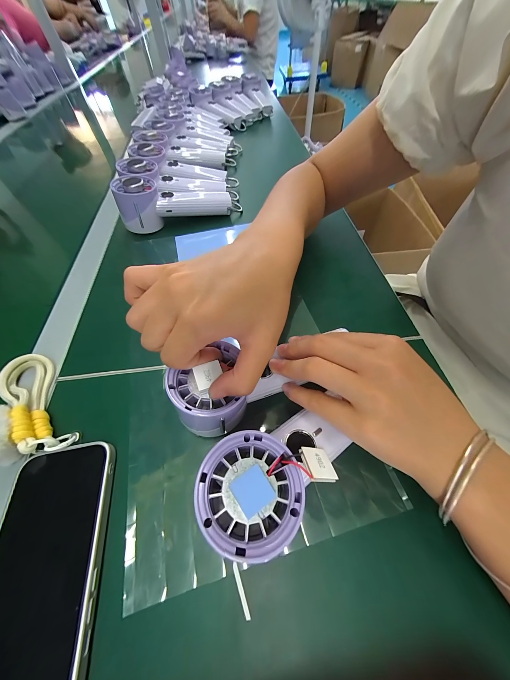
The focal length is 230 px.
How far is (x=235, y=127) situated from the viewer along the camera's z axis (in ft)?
2.13

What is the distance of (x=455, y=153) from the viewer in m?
0.20

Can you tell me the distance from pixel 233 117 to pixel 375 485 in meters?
0.90

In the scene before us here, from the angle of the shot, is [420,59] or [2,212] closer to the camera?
[420,59]

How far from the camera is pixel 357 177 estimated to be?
26.7cm

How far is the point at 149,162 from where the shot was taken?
38.7 centimetres

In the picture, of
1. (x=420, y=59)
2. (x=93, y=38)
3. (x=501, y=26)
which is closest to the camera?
(x=501, y=26)

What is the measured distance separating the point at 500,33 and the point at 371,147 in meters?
0.11

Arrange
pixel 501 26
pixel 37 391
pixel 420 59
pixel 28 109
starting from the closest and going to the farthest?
pixel 501 26 < pixel 420 59 < pixel 37 391 < pixel 28 109

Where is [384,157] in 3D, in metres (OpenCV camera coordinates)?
(0.140, -0.197, 0.247)

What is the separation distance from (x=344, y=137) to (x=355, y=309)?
19.2 cm

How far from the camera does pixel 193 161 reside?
454 mm

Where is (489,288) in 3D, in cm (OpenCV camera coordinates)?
(20.6, -4.6, 20.2)

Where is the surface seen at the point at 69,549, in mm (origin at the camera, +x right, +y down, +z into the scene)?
(-151, 170, 187)

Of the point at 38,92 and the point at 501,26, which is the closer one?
the point at 501,26

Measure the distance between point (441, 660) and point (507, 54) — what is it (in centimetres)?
36.5

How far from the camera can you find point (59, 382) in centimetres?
24.1

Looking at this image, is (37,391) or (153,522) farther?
(37,391)

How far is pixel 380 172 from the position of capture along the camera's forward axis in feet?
0.84

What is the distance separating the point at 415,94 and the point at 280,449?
28.6cm

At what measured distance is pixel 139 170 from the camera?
0.36 m

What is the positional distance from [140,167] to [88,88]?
1462mm

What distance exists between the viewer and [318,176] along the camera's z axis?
0.903ft
